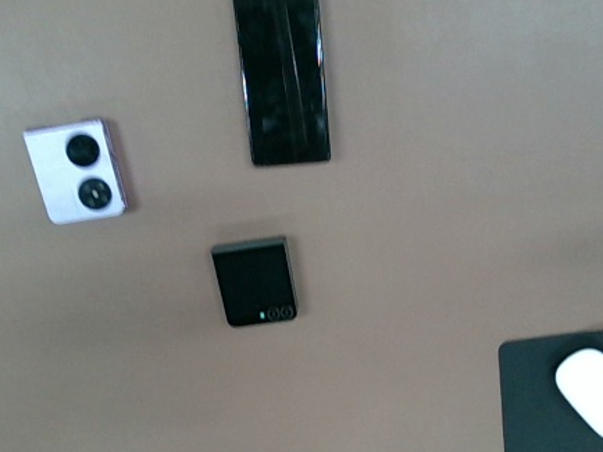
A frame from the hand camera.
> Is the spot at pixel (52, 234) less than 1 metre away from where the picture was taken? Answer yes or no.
Yes.
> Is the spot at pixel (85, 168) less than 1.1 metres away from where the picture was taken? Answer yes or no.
Yes.
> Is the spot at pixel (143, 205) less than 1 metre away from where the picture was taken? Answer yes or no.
Yes.
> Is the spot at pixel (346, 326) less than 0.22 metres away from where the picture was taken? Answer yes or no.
No.
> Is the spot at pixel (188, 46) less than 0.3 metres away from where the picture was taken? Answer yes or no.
No.
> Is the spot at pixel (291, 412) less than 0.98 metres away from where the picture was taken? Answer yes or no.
Yes.
